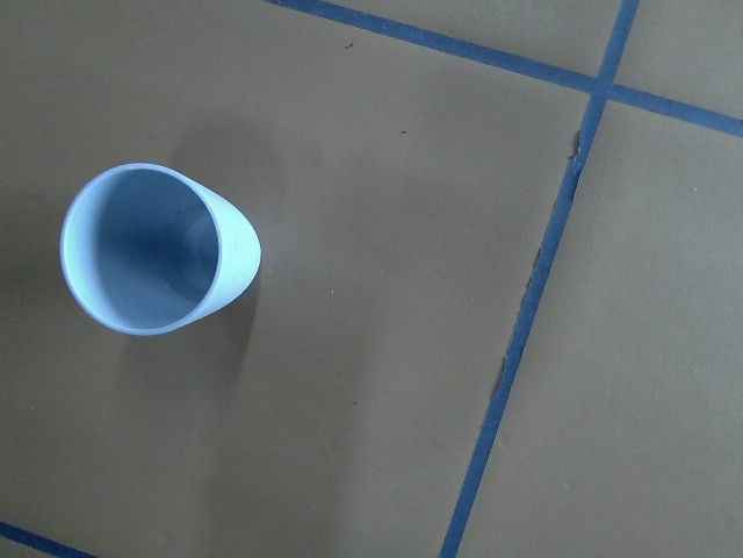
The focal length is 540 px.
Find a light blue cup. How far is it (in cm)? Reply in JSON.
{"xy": [158, 250], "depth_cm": 32.6}
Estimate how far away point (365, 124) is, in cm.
34.2
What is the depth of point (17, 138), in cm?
35.9
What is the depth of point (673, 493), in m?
0.336
